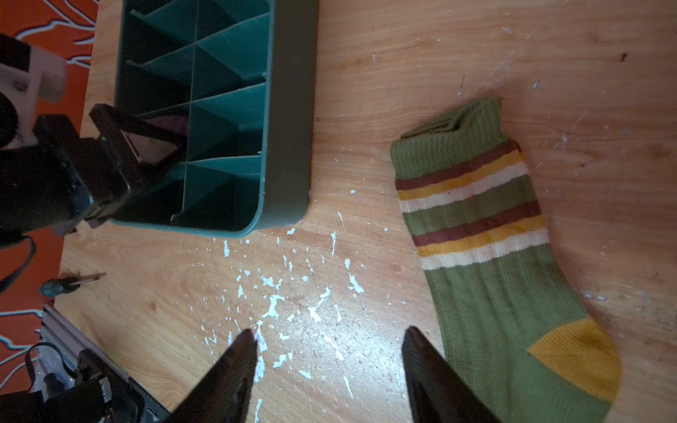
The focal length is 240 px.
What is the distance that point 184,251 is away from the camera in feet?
1.11

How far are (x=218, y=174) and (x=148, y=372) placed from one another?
1.047ft

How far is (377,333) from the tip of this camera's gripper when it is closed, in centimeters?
14.2

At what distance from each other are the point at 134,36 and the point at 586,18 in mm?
433

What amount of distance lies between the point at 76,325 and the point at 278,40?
63.3cm

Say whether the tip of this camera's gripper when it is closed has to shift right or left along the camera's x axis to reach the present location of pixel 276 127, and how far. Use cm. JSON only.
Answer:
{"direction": "left", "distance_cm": 4.1}

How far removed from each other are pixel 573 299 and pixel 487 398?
8.5 cm

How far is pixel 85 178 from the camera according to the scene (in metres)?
0.17

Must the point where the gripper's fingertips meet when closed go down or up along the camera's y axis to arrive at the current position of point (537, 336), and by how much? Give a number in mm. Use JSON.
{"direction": "down", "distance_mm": 31}

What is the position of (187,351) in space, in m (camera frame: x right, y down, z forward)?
(-0.194, 0.187, 0.322)

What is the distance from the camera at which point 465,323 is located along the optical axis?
0.18 m

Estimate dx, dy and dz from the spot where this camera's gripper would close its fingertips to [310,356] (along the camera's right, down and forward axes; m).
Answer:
(-0.019, 0.095, 0.148)

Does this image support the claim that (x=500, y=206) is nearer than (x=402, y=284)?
Yes

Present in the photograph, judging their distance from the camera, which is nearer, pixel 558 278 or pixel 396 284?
pixel 558 278

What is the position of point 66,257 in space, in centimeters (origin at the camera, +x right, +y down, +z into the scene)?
(-56.1, 10.5, 50.3)

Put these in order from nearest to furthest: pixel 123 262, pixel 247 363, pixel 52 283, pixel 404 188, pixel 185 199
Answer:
pixel 247 363 → pixel 404 188 → pixel 185 199 → pixel 123 262 → pixel 52 283

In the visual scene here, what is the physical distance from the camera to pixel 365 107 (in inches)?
9.26

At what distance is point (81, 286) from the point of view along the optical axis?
0.47 meters

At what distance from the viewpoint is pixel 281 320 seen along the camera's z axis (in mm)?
260

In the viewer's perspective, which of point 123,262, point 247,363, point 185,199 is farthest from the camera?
point 123,262

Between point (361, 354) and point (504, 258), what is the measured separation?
144 millimetres

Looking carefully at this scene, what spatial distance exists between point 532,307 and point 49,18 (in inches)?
35.55

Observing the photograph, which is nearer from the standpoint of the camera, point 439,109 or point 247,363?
point 247,363

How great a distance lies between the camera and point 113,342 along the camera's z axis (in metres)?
0.40

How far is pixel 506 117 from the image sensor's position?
18.5 cm

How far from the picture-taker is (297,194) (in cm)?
22.6

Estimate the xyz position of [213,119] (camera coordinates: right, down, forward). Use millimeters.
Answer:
(-129, -87, 262)
